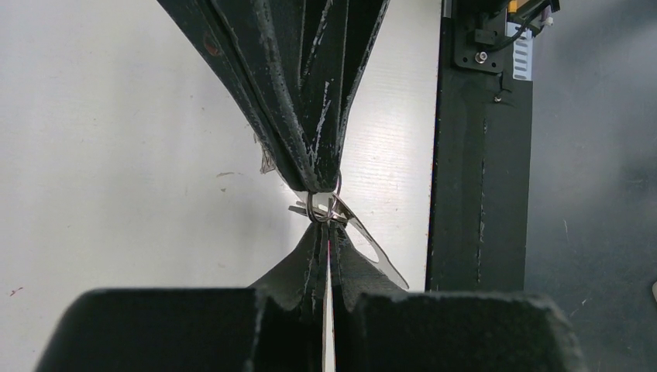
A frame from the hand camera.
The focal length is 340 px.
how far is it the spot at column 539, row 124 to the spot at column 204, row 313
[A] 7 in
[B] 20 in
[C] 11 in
B
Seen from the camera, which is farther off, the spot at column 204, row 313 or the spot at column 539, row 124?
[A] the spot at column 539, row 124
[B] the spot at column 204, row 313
A
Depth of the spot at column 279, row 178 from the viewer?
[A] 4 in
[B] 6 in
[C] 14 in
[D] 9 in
C
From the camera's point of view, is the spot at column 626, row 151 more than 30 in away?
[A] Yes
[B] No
B
